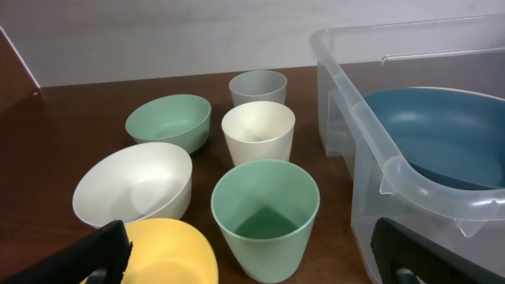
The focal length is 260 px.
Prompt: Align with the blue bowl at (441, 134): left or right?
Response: right

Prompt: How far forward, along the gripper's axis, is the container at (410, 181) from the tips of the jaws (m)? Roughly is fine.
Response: around 0.03 meters

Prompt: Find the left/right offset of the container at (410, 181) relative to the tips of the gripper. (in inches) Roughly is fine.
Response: 3 inches right

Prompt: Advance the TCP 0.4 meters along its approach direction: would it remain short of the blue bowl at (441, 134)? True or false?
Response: false

